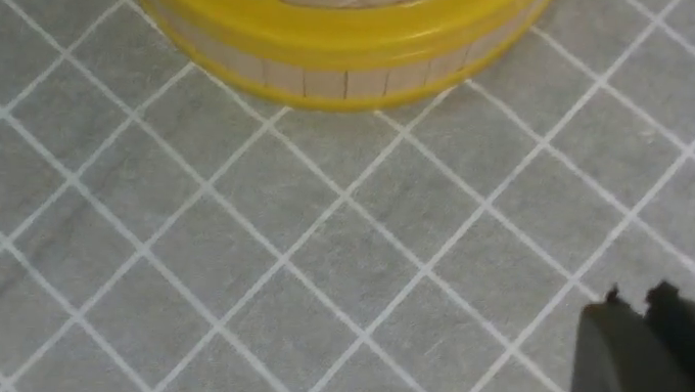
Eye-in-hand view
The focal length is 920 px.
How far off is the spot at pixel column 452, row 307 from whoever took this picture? Depth: 16.0 in.
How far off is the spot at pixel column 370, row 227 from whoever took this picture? Depth: 16.2 in.
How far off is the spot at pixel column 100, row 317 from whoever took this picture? Depth: 15.6 in.
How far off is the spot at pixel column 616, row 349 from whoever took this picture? Depth: 4.4 in.
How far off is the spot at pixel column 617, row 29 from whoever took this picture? Depth: 17.3 in.
